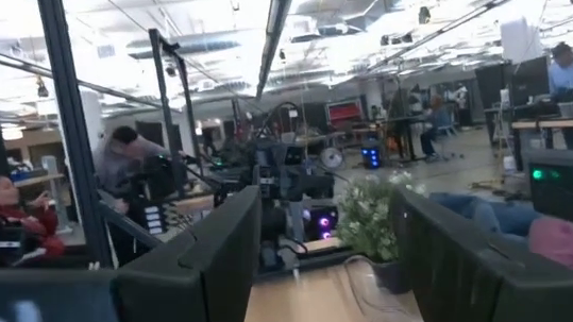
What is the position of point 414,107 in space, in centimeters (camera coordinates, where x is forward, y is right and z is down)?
(534.2, 202.1, -84.3)

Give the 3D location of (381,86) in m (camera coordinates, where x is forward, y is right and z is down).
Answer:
(5.478, 1.535, -1.207)

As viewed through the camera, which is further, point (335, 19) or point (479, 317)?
point (335, 19)

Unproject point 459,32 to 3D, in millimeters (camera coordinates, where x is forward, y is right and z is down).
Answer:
(5179, 2693, -1998)

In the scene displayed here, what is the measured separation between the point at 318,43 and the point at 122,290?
5.71 m

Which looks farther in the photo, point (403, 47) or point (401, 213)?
point (403, 47)

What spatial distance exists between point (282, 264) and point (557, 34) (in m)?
4.84

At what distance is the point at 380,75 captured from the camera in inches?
215.26

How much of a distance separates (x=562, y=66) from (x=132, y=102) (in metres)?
5.48

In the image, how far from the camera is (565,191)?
10.072ft

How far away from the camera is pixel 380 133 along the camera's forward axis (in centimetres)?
546.6

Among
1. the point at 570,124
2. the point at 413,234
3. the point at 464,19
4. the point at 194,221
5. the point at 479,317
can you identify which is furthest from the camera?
the point at 464,19

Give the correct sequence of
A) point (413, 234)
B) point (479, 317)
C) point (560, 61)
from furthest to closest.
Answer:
point (560, 61) > point (413, 234) > point (479, 317)

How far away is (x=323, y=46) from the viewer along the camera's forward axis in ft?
17.76

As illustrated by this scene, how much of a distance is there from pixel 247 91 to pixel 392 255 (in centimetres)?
503.4

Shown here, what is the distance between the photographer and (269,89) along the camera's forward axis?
17.798ft

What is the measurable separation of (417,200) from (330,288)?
64.1cm

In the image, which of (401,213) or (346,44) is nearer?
(401,213)

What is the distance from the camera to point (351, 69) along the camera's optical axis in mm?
5458

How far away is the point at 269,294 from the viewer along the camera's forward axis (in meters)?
0.70

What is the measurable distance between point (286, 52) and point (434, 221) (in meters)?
5.60

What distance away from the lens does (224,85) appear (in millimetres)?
5327

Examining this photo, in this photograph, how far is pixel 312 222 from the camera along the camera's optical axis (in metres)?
2.96
